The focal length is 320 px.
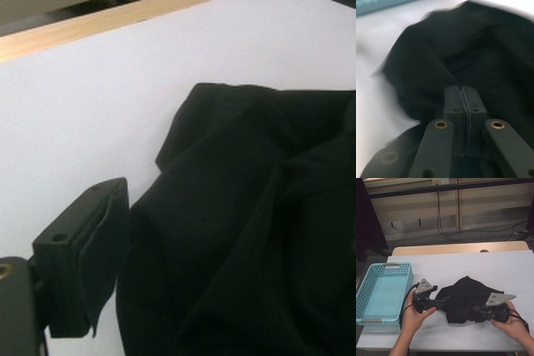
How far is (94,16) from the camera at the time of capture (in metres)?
0.453

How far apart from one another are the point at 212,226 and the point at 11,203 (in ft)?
0.434

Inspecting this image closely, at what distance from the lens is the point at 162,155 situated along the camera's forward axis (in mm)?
233

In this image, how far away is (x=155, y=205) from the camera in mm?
178

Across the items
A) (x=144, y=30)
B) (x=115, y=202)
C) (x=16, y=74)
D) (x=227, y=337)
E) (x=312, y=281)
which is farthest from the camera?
(x=144, y=30)

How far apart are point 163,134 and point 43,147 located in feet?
0.296

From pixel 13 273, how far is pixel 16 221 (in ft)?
0.521

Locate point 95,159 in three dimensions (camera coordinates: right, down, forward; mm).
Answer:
(-59, -14, 243)

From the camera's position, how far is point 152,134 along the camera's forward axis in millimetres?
262

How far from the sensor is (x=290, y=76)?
12.78 inches

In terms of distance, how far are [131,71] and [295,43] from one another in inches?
7.91

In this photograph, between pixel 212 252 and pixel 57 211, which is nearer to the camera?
pixel 212 252

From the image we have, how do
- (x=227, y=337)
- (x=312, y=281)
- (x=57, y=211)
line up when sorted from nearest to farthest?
(x=227, y=337) → (x=312, y=281) → (x=57, y=211)

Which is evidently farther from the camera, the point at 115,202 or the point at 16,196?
the point at 16,196

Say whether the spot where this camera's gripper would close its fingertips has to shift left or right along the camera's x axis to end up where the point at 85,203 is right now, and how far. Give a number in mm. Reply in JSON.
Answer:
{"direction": "left", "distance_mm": 43}

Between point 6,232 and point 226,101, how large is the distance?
0.172 meters

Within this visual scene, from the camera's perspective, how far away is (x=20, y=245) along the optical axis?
19.6cm

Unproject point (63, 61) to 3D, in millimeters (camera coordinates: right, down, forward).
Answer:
(-114, -116, 333)

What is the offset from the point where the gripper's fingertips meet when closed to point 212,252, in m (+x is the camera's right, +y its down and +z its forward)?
(-0.003, 0.031, 0.053)

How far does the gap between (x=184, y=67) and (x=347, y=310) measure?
0.267 m

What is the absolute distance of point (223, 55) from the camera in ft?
1.145

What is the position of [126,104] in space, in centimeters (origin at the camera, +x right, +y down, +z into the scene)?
(-4.4, -6.4, 28.8)

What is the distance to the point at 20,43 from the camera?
0.399 m

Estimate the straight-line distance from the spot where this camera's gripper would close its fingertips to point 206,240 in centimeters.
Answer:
6.1

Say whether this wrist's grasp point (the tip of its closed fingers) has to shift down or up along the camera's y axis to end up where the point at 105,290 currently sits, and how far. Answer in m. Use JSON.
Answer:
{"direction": "down", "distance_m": 0.019}

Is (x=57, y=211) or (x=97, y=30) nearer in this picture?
(x=57, y=211)

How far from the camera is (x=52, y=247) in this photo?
0.065 meters
